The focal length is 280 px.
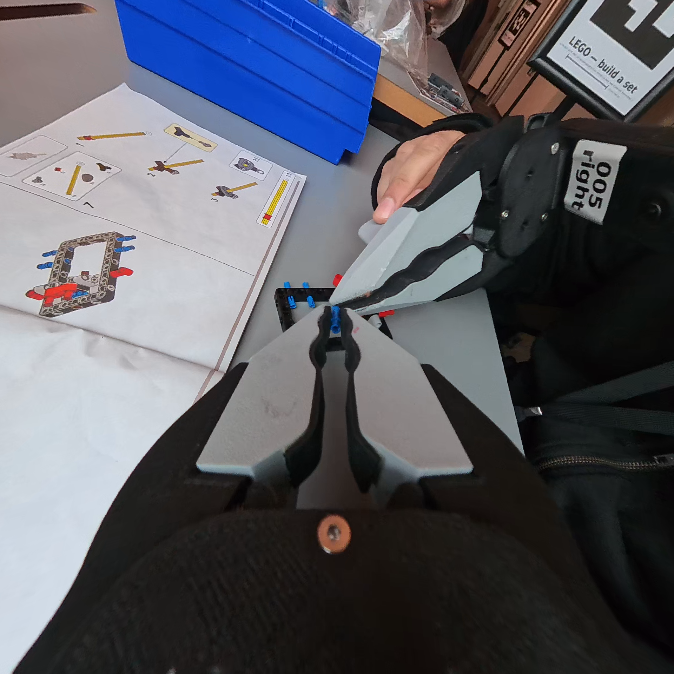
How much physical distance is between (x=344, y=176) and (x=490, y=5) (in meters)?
3.810

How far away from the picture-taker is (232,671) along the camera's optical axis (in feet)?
0.121

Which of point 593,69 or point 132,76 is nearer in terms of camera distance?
point 132,76

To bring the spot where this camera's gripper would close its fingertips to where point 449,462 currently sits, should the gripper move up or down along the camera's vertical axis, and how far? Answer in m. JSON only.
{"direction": "down", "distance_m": 0.044}

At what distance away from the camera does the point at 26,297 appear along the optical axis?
0.150 metres

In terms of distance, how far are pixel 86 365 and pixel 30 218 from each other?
113 millimetres

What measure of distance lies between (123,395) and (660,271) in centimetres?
42.9

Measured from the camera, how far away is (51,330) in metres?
0.142

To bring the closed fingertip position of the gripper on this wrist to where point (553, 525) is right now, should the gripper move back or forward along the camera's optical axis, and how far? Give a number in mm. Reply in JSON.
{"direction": "back", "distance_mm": 98}

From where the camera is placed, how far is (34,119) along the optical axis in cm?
22.3

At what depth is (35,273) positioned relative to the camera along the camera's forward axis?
158mm

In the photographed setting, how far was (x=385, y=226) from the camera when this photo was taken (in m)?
0.152

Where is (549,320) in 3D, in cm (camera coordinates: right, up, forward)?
(33.1, 2.6, 43.9)

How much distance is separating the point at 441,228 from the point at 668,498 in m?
0.251

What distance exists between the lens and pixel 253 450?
0.068m

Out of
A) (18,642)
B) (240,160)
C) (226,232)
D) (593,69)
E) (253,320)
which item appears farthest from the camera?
(593,69)

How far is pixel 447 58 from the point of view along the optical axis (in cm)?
98.1

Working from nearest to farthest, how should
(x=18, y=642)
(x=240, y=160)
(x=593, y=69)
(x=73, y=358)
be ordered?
(x=18, y=642)
(x=73, y=358)
(x=240, y=160)
(x=593, y=69)

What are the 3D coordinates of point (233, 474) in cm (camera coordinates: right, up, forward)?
(-2.3, -3.1, 6.3)

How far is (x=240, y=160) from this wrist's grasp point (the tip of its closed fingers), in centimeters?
24.6

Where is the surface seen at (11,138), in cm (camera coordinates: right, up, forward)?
(-23.6, 14.4, 20.5)

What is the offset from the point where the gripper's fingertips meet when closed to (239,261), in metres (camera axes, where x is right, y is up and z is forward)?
(-0.076, 0.044, 0.069)

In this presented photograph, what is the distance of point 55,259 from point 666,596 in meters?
0.433

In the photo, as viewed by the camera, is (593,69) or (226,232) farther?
(593,69)

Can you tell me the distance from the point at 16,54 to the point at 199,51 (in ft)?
0.527

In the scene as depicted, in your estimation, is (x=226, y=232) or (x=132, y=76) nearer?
(x=226, y=232)

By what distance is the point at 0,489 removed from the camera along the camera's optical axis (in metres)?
0.111
